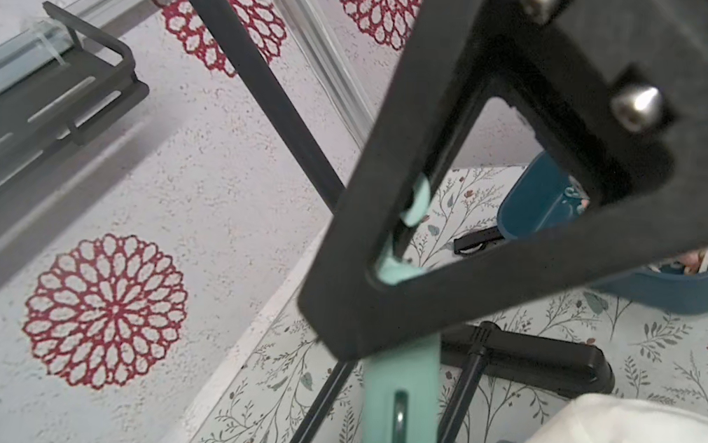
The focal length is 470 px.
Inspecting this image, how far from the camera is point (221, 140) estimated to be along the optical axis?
0.68 m

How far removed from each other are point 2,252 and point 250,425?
301mm

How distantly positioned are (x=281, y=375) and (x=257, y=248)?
0.18 meters

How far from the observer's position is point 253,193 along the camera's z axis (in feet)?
2.32

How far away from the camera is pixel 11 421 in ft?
1.77

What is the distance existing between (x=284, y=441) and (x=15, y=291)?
0.30 metres

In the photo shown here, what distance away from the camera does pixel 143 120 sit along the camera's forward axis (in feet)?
2.02

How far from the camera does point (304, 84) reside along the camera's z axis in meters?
0.77

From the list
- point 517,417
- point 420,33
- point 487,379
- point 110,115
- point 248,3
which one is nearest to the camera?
point 420,33

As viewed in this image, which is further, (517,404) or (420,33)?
(517,404)

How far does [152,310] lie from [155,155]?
0.576 feet

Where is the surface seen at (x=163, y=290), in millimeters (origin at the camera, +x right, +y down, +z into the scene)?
(-226, 80, 632)

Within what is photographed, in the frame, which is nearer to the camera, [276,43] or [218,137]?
[218,137]

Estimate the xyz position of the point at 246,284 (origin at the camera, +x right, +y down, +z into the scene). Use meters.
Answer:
(-0.144, 0.083, 0.702)

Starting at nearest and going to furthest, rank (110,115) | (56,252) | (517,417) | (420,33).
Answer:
(420,33), (517,417), (110,115), (56,252)

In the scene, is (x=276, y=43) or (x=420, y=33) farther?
(x=276, y=43)

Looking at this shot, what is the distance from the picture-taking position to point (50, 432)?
55.9 centimetres

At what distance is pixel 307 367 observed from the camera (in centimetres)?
60.6

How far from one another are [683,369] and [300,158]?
354 millimetres

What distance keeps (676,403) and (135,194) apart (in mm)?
599

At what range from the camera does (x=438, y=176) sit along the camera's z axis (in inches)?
2.99

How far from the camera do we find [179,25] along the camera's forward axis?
0.64 metres

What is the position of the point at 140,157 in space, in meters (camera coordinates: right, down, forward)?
(-0.244, -0.071, 0.616)
